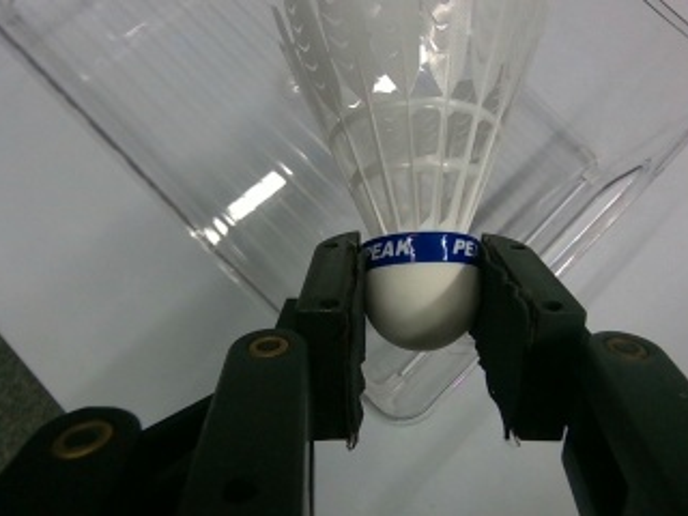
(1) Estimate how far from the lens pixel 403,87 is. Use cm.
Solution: 8.7
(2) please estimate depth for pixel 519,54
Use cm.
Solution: 8.9
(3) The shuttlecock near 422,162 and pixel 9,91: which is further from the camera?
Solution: pixel 9,91
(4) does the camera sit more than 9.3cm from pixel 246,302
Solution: yes
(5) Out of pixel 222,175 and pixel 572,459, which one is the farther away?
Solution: pixel 222,175
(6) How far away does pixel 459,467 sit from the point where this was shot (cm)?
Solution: 19.0
